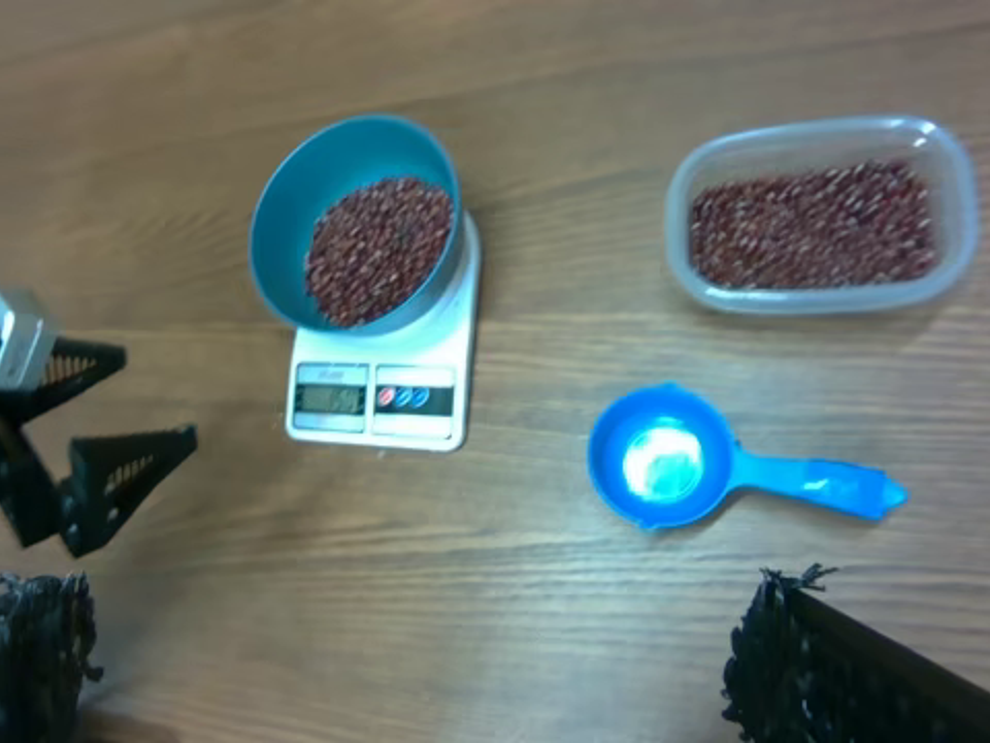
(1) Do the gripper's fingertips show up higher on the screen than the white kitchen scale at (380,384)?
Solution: No.
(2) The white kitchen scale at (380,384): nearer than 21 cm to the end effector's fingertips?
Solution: no
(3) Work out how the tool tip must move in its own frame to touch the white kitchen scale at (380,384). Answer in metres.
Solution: It's 0.037 m to the left, 0.160 m down and 0.405 m forward in the gripper's frame.
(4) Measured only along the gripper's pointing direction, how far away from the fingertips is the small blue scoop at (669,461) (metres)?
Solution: 0.303 m more.
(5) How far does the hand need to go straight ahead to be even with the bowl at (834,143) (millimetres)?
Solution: Close to 360 mm.
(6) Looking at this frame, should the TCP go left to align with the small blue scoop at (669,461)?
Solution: no
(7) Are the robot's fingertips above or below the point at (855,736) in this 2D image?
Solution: In the 2D image, the robot's fingertips are above the point at (855,736).
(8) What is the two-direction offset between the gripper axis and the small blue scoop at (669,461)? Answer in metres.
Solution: The alignment correction needed for the small blue scoop at (669,461) in the gripper frame is 0.159 m to the right and 0.166 m down.
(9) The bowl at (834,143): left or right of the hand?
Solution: Going by the photo, right.
